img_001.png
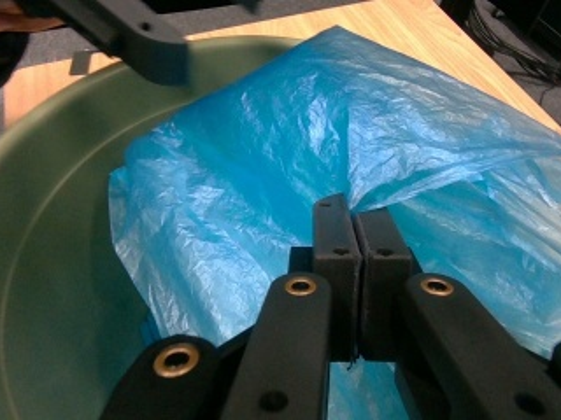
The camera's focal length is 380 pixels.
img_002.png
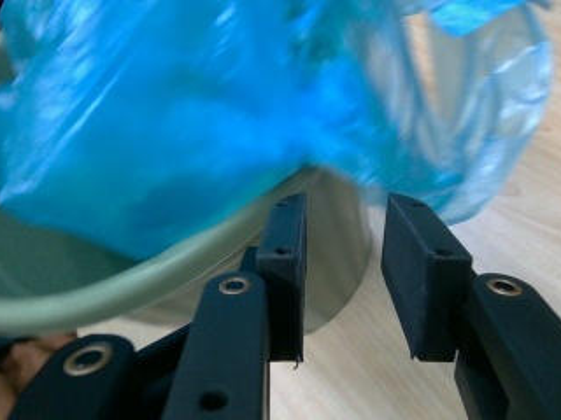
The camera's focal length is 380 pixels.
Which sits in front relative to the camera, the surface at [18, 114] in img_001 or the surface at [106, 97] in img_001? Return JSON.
{"answer": "surface at [106, 97] in img_001"}
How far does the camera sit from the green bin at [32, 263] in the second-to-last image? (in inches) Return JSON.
{"answer_in": 7.1}
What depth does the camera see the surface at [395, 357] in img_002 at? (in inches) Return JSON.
{"answer_in": 10.1}
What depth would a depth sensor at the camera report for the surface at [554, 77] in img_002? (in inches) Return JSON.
{"answer_in": 12.3}
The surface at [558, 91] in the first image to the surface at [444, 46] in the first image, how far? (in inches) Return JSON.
{"answer_in": 46.5}
